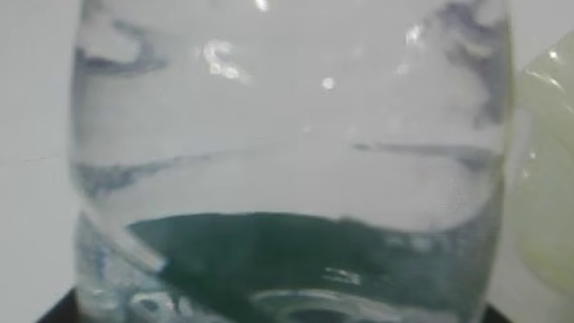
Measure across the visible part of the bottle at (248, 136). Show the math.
Real size ≈ 21.7 cm
Opposite edges: (71, 136), (506, 136)
Size in the image = 506 − 71 = 435 px
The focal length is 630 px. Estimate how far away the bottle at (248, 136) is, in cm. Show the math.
Depth = focal length × real size ÷ size in the image = 630 × 21.7 ÷ 435 = 31.4 cm
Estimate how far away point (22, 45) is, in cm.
45.6
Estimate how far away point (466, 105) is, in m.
0.316
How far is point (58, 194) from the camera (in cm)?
29.8
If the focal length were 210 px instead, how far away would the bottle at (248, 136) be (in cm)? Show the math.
Depth = focal length × real size ÷ size in the image = 210 × 21.7 ÷ 435 = 10.5 cm
